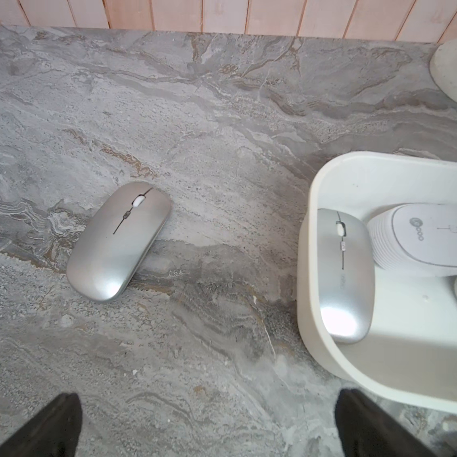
How should I move, left or right, to get my gripper in line with the silver mouse seen at 119,240? Answer in JSON. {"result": "left"}
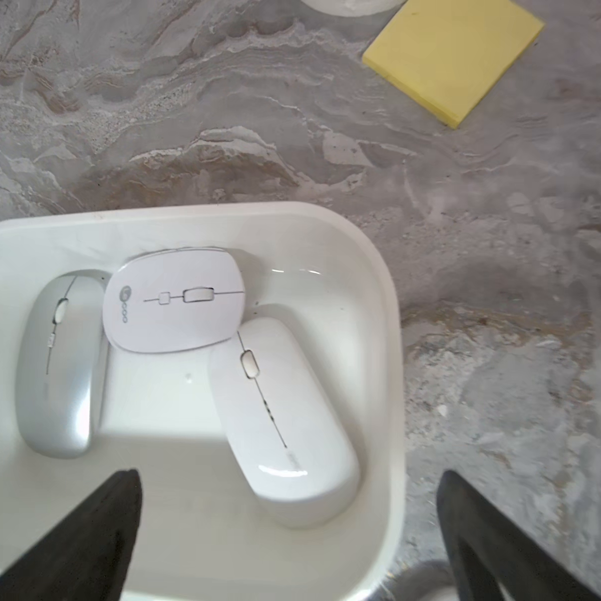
How should I move, left or right, to get my gripper in line with the flat white mouse seen at 175,301? Answer in JSON. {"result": "left"}
